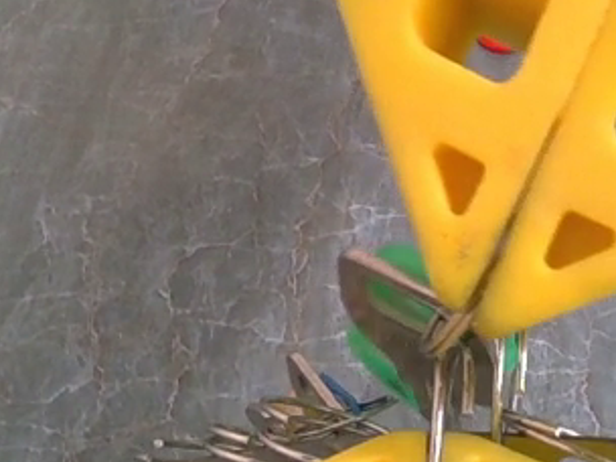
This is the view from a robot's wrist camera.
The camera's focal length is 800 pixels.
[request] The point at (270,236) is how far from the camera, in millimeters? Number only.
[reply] 252
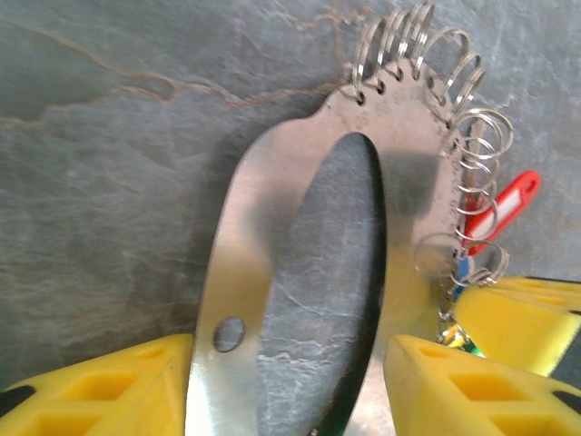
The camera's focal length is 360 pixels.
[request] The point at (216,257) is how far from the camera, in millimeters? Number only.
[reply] 88
